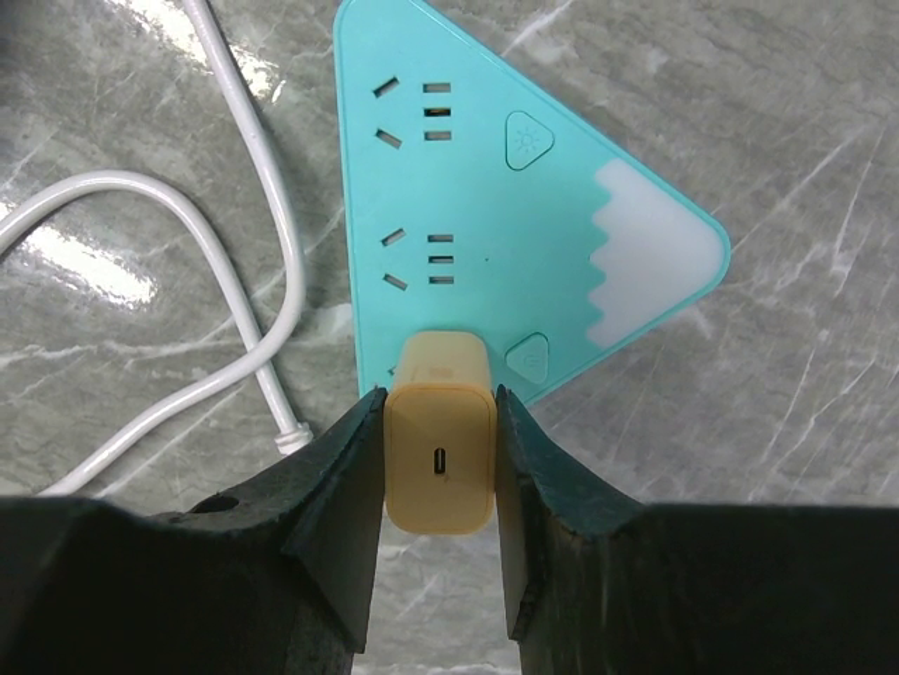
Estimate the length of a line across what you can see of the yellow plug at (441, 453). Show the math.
True span ≈ 5.6 cm
Edge pixels: (441, 332), (441, 533)
Span in pixels = 533 - 332 = 201 px
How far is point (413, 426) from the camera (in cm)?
13.3
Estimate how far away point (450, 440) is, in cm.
13.4
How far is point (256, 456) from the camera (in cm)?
21.3
